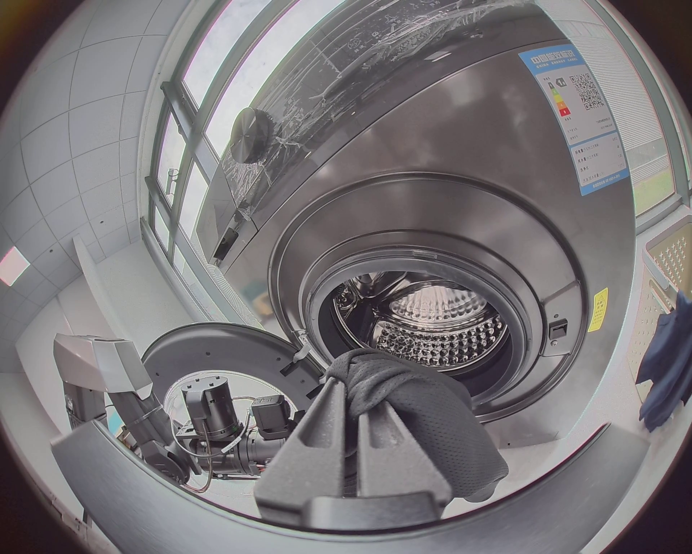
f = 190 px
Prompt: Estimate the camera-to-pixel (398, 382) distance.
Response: 74 millimetres

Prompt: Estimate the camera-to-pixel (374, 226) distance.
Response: 177 millimetres

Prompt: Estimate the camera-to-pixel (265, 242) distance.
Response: 244 millimetres

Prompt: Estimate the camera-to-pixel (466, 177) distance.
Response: 114 millimetres

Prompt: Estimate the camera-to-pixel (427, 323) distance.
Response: 558 millimetres

